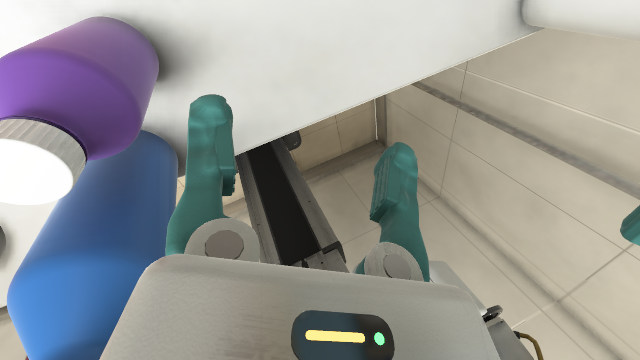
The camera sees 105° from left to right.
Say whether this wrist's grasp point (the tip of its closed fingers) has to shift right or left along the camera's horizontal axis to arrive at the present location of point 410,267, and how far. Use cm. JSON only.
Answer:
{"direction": "right", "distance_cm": 3.2}

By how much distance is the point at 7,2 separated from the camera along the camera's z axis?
177mm

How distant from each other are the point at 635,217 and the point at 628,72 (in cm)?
66.1

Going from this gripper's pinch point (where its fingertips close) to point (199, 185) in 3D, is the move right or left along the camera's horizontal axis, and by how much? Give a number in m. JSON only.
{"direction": "left", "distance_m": 0.033}

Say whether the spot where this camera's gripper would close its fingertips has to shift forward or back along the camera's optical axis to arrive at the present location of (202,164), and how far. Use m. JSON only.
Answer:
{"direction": "back", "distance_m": 0.041}

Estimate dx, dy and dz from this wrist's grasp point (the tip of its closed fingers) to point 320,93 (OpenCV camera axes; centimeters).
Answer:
(0.5, -8.9, 18.9)

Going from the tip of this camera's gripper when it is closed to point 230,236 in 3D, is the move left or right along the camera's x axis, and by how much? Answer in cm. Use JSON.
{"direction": "left", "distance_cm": 1.9}

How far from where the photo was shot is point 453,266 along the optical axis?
1.06m

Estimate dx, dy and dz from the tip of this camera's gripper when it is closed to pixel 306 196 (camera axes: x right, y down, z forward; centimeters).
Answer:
(-4.0, 7.5, 69.5)

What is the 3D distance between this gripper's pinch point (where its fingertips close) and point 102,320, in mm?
149

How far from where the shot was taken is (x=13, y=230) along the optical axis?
1.13m

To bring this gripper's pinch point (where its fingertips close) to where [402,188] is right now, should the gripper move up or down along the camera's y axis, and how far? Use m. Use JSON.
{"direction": "down", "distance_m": 0.024}

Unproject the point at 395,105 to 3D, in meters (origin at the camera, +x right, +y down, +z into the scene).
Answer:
(0.418, -0.413, 1.364)

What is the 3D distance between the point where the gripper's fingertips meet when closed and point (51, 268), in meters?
0.16

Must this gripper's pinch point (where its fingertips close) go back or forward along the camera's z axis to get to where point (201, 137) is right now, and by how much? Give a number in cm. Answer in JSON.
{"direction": "back", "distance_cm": 3.2}

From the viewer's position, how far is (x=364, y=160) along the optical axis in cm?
165.2

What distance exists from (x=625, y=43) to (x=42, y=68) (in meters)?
0.86

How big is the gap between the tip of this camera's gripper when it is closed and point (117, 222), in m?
0.14

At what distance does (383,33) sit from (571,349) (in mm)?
1166

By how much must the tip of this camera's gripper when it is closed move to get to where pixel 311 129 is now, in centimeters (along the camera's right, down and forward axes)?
(-4.7, -28.2, 135.5)
